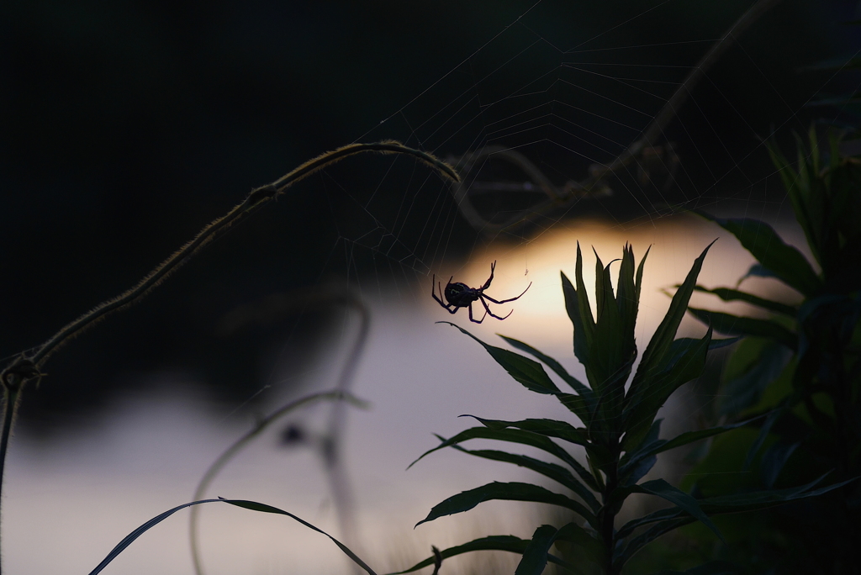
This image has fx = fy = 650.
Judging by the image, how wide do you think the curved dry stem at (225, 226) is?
0.4 centimetres
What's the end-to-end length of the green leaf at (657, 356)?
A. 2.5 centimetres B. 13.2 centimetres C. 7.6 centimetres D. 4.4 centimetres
C
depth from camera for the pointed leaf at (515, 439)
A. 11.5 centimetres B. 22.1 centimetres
B
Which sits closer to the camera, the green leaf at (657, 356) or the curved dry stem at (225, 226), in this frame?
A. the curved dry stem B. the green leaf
A
